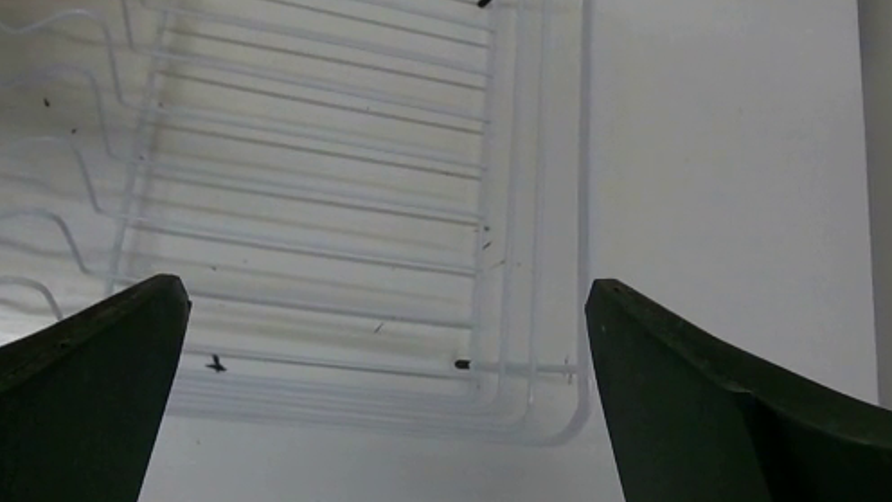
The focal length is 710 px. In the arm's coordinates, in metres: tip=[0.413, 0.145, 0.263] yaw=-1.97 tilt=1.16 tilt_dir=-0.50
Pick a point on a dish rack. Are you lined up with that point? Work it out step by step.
Dish rack: at (285, 117)
Spot straight below the gripper: (295, 360)
Error right in the image ≈ -0.013 m
Error up in the image ≈ 0.138 m
Image right, in the arm's axes = (cos(yaw), sin(yaw)) = (cos(-1.97), sin(-1.97)) = (-0.389, -0.921)
Image up, in the arm's axes = (-sin(yaw), cos(yaw)) = (0.921, -0.389)
Move = error right · image right + error up · image up = -0.013 · (-0.389, -0.921) + 0.138 · (0.921, -0.389) = (0.132, -0.042) m
Goal = tip + move = (0.413, 0.145) + (0.132, -0.042) = (0.545, 0.103) m
Length of the move = √(0.132² + (-0.042)²) = 0.139 m
Lined up (within 0.02 m)? 0.139 ≥ 0.02, so no
